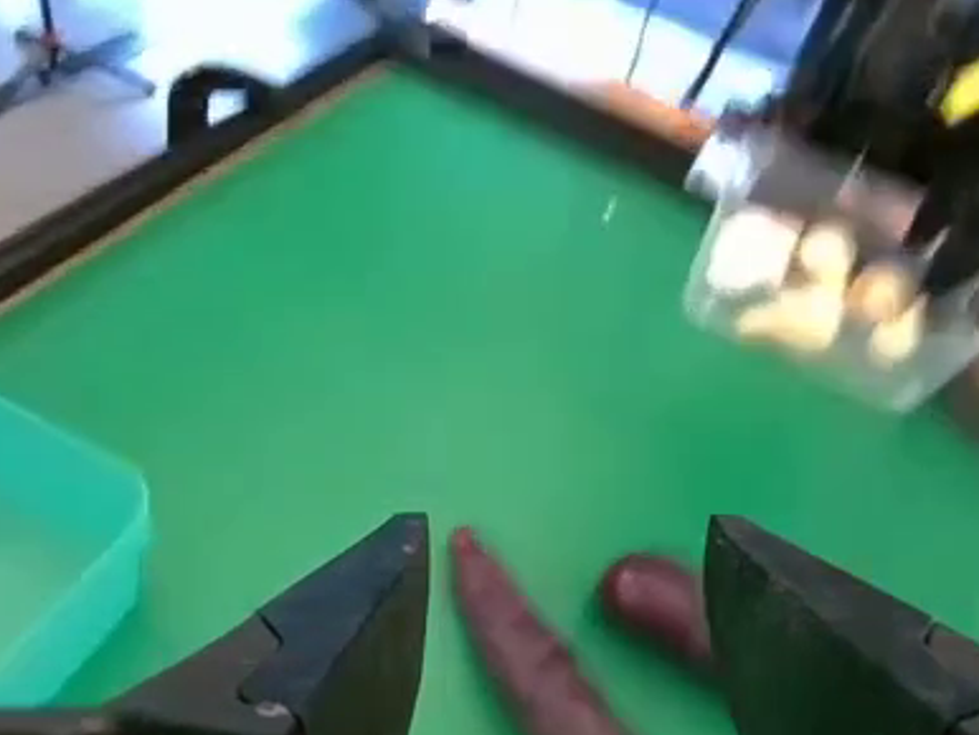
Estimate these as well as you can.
Along the gripper's forward direction, how far do the fingertips have left to the eggplant at (x=551, y=685)? I need it in inches.
Answer:
roughly 6.6 in
Along the gripper frame's vertical axis, how far is the eggplant at (x=551, y=685) from where the gripper points? I need it in inches.
Answer:
6.1 in down
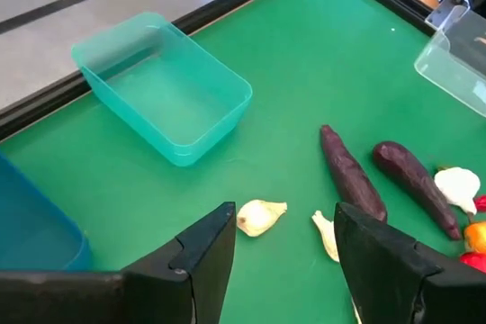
Along the gripper's forward direction, how far do the fingertips have left to the translucent teal bin at (x=163, y=85)? I need it in inches.
Answer:
roughly 12.3 in
Along the gripper frame's vertical axis, how far is the translucent teal bin at (x=163, y=85) from where the gripper points? I need it in inches.
Answer:
0.8 in up
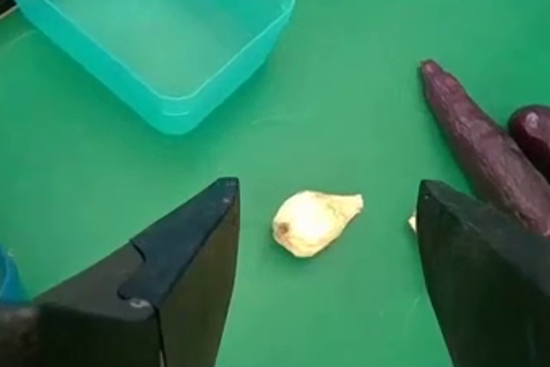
Along the gripper's forward direction, how far do the fingertips have left to the garlic bulb? I need it in inches.
Answer:
roughly 7.0 in
Along the gripper frame's vertical axis, how far is the garlic bulb from where the gripper points? I need it in inches.
Answer:
4.4 in down
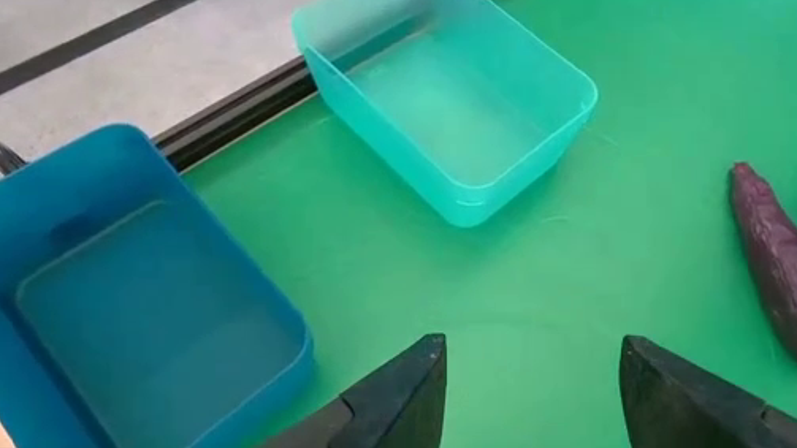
Along the gripper's forward direction, how far do the fingertips have left to the blue bin at (x=138, y=314)? I need it in inches.
Answer:
roughly 7.0 in
